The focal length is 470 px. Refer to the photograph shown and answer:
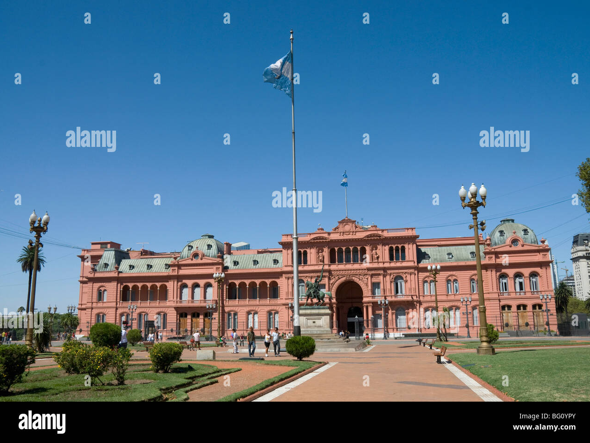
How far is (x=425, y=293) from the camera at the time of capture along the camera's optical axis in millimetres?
67915

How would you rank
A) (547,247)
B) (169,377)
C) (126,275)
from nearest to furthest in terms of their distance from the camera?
(169,377)
(547,247)
(126,275)

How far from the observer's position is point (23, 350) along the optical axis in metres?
13.6

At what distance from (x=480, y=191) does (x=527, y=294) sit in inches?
1843

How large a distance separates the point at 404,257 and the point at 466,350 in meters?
40.2

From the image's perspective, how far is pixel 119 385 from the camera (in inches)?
561

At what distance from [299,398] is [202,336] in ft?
185

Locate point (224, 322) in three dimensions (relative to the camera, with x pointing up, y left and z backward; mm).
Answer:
(-15647, 10881, -72860)

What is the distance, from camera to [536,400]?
10.6 metres

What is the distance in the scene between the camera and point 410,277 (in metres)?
68.2

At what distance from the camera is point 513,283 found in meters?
66.0

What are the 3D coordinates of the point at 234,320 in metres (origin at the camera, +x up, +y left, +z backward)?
(-15.48, 9.40, -73.10)

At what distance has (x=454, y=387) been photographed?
13729mm

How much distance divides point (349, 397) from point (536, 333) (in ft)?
178

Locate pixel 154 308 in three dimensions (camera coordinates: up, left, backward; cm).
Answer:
(-1387, 2227, -7460)

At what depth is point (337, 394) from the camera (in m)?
12.8

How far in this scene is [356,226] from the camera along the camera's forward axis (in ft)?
233

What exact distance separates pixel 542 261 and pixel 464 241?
11.1m
